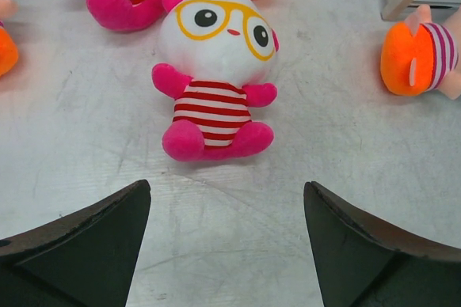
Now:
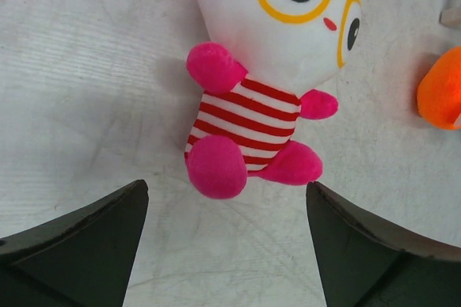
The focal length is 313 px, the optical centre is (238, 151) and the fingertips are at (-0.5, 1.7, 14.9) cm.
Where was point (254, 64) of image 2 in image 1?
[194, 71]
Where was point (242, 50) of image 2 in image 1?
[186, 66]
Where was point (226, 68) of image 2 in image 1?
[174, 76]
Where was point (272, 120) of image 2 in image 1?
[217, 103]
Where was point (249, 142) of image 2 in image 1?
[205, 121]
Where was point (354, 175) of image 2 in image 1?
[342, 155]
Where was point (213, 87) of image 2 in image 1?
[172, 92]
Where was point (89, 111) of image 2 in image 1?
[114, 136]
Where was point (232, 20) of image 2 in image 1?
[175, 51]
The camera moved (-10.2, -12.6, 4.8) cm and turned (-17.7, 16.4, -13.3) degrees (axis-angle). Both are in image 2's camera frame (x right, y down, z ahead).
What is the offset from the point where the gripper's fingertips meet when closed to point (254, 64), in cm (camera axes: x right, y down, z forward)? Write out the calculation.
In image 1: (194, 71)
Lens distortion: small
Corrected for the turn = (194, 71) rotated by (17.7, -16.4, 13.3) degrees = (120, -80)
Disparity in y = -80 - 64 = -144 px
Pixels from centre = -80 - 151 = -231 px
Depth = (focal length × move down - pixels from centre × move ahead) / disparity = (313 × (-12.6) - (-231) × 4.8) / (-144) = (-3943.8 - (-1108.8)) / (-144) = -2835 / (-144) = 19.7 cm
Right of the camera = (x - centre x) × depth / focal length = (254 - 238) × 19.7 / 313 = 1.0 cm
Down from the camera = (y - centre y) × depth / focal length = (64 - 151) × 19.7 / 313 = -5.5 cm
From the fingertips = (right, down, depth) - fingertips = (1.0, -5.5, 19.7) - (-0.5, 1.7, 14.9) = (1.5, -7.2, 4.8) cm
Between the fingers? no
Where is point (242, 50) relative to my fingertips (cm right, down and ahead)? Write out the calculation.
In image 1: (186, 66)
Lens distortion: small
Corrected for the turn = (186, 66) rotated by (17.7, -16.4, 13.3) degrees = (110, -91)
Disparity in y = -91 - 50 = -141 px
Pixels from centre = -91 - 151 = -242 px
Depth = (focal length × move down - pixels from centre × move ahead) / disparity = (313 × (-12.6) - (-242) × 4.8) / (-141) = (-3943.8 - (-1161.6)) / (-141) = -2782.2 / (-141) = 19.7 cm
Right of the camera = (x - centre x) × depth / focal length = (242 - 238) × 19.7 / 313 = 0.3 cm
Down from the camera = (y - centre y) × depth / focal length = (50 - 151) × 19.7 / 313 = -6.4 cm
From the fingertips = (right, down, depth) - fingertips = (0.3, -6.4, 19.7) - (-0.5, 1.7, 14.9) = (0.8, -8.1, 4.8) cm
Between the fingers? no
